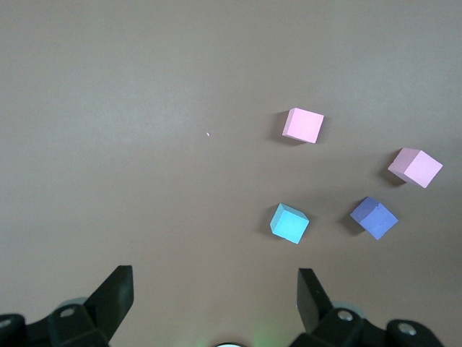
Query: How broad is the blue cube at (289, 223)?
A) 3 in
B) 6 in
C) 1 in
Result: A
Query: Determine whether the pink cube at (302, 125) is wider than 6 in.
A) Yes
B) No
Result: B
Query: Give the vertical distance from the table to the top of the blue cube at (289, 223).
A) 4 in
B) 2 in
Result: B
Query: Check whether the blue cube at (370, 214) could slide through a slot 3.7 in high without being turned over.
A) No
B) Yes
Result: B
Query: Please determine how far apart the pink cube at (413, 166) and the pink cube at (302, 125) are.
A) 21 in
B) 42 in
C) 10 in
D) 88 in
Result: C
